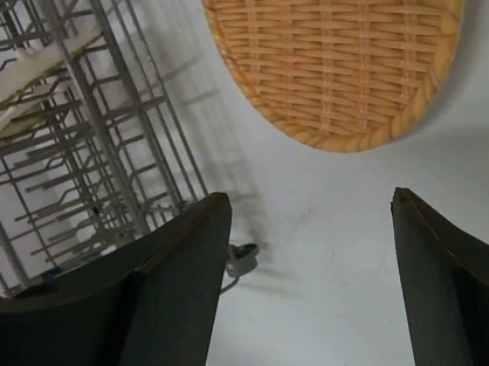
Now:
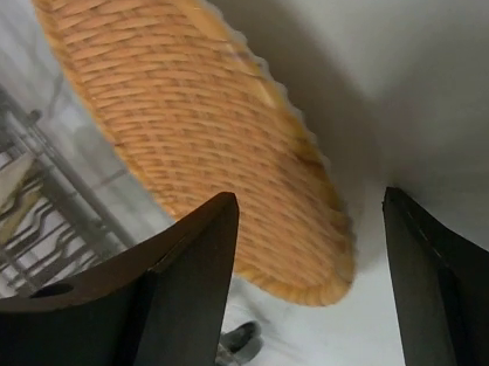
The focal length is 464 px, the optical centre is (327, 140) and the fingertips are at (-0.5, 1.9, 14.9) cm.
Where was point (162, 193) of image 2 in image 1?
[235, 61]
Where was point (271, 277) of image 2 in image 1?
[330, 133]
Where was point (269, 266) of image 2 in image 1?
[331, 122]
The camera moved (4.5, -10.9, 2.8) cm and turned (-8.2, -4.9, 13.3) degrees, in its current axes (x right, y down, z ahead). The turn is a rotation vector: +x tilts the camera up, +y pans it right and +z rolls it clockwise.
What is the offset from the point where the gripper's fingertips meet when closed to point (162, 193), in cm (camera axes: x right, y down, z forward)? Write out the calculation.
Match in image 1: (235, 61)
Lens distortion: small
Without the rotation = (235, 61) rotated by (8.2, 4.9, -13.3) degrees = (249, 12)
Disparity in y = 12 - 193 = -181 px
Pixels from centre = 12 - 140 = -128 px
Depth = (focal length * move down - pixels from centre * move ahead) / disparity = (464 * (-10.9) - (-128) * 2.8) / (-181) = (-5057.6 - (-358.4)) / (-181) = -4699.2 / (-181) = 26.0 cm
Right of the camera = (x - centre x) * depth / focal length = (162 - 327) * 26.0 / 464 = -9.2 cm
Down from the camera = (y - centre y) * depth / focal length = (193 - 140) * 26.0 / 464 = 3.0 cm
From the fingertips = (right, down, depth) - fingertips = (-9.2, 3.0, 26.0) - (-0.5, 1.9, 14.9) = (-8.7, 1.1, 11.1) cm
Between the fingers? no
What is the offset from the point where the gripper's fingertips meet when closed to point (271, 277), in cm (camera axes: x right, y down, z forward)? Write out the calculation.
Match in image 1: (330, 133)
Lens distortion: small
Without the rotation = (330, 133) rotated by (8.2, 4.9, -13.3) degrees = (360, 61)
Disparity in y = 61 - 277 = -216 px
Pixels from centre = 61 - 140 = -79 px
Depth = (focal length * move down - pixels from centre * move ahead) / disparity = (464 * (-10.9) - (-79) * 2.8) / (-216) = (-5057.6 - (-221.2)) / (-216) = -4836.4 / (-216) = 22.4 cm
Right of the camera = (x - centre x) * depth / focal length = (271 - 327) * 22.4 / 464 = -2.7 cm
Down from the camera = (y - centre y) * depth / focal length = (277 - 140) * 22.4 / 464 = 6.6 cm
From the fingertips = (right, down, depth) - fingertips = (-2.7, 6.6, 22.4) - (-0.5, 1.9, 14.9) = (-2.2, 4.7, 7.5) cm
Between the fingers? no
